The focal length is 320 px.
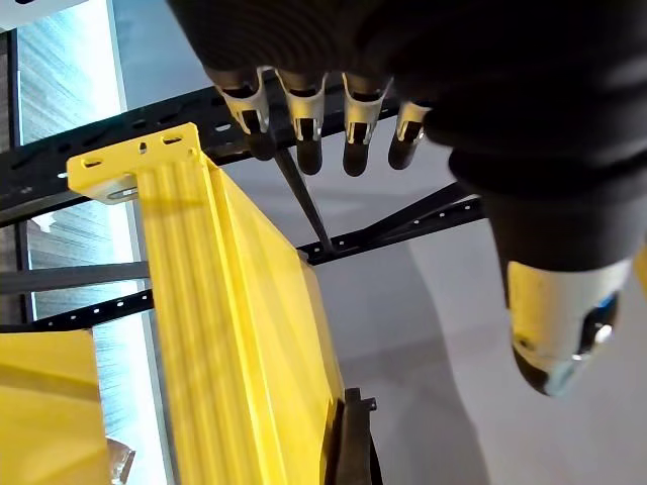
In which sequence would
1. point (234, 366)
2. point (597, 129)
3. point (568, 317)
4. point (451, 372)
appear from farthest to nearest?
1. point (451, 372)
2. point (234, 366)
3. point (568, 317)
4. point (597, 129)

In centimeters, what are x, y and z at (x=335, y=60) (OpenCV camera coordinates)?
(0.1, -4.1, 6.6)

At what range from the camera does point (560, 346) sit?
81mm

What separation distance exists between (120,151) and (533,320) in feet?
0.71

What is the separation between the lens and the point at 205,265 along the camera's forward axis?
6.56 inches

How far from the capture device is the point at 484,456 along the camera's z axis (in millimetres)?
767

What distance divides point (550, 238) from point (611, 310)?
0.03 m

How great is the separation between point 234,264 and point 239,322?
3.2 centimetres

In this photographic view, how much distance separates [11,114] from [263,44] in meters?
1.07

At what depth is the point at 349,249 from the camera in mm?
617

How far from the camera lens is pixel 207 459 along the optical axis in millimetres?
146

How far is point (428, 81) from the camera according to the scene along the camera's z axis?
54 millimetres

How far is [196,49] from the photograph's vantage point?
0.08 m

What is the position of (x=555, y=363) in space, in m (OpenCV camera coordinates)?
(0.060, 0.028, 0.085)

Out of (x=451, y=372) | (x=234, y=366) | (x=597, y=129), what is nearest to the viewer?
(x=597, y=129)

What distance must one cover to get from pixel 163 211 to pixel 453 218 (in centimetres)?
55.7

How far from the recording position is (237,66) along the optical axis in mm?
79

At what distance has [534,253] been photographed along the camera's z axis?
0.07 metres

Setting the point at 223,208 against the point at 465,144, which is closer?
the point at 465,144

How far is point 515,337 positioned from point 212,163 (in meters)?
0.18

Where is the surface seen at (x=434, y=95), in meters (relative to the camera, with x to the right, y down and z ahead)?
(0.018, -0.029, 0.056)

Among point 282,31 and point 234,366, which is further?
point 234,366

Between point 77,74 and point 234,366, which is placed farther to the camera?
point 77,74
